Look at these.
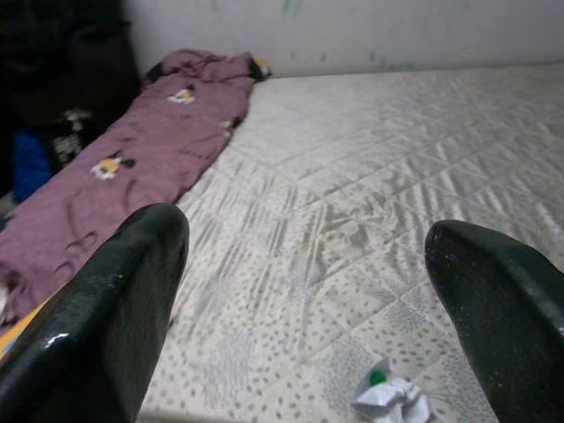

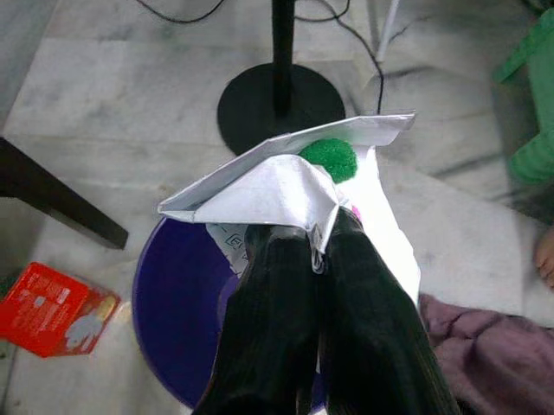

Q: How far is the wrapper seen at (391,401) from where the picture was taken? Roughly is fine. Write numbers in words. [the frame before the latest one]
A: forty-one centimetres
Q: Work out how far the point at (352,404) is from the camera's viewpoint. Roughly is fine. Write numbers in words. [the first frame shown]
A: forty-two centimetres
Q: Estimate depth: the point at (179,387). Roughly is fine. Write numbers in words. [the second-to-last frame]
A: forty-nine centimetres
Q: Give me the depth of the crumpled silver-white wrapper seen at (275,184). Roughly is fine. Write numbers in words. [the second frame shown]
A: eight centimetres
